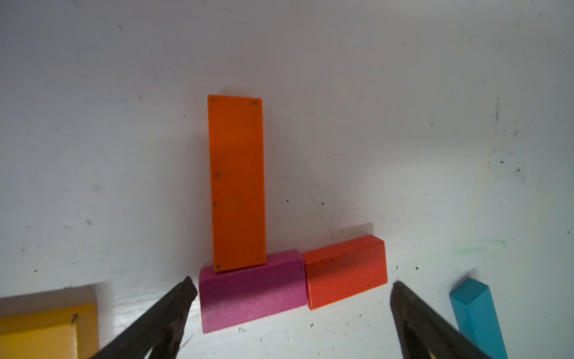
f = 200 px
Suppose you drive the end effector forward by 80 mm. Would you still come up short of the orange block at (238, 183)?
no
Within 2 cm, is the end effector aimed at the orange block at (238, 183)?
no
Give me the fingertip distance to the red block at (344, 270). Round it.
2 in
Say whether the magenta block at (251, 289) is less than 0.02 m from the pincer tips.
no
